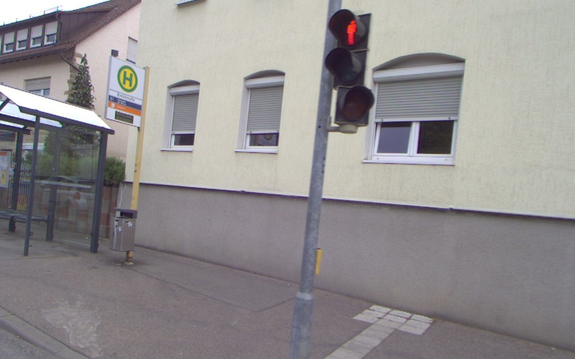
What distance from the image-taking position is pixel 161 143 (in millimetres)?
9462

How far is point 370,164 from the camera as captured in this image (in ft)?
22.4

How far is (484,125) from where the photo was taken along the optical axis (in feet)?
20.0

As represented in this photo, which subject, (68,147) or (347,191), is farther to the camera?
(68,147)

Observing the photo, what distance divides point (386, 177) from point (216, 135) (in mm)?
3575

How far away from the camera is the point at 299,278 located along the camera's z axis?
7.24 meters

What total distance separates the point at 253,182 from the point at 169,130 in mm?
2774

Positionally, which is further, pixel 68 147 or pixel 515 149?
pixel 68 147

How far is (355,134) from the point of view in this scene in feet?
11.2

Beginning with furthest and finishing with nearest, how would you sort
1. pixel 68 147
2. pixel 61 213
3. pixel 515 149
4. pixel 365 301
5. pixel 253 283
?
pixel 68 147 > pixel 61 213 > pixel 253 283 > pixel 365 301 > pixel 515 149

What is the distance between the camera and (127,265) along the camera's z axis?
23.4 ft

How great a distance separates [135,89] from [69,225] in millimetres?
5241

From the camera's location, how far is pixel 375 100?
3.21m

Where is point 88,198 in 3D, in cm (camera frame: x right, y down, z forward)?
(-510, 47, 1061)

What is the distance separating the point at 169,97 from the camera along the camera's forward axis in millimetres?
9562

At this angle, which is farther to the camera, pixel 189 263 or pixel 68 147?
pixel 68 147

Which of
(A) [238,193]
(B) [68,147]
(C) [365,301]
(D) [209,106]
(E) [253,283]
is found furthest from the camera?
(B) [68,147]

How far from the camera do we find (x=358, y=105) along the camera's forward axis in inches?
134

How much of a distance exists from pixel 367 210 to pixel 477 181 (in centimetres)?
157

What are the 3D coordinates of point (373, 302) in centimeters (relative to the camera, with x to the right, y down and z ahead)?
(131, 181, 653)

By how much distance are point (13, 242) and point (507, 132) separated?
8836mm

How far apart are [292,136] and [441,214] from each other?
2812 millimetres

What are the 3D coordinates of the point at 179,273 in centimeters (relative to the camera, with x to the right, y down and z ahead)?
(-183, 153, 708)
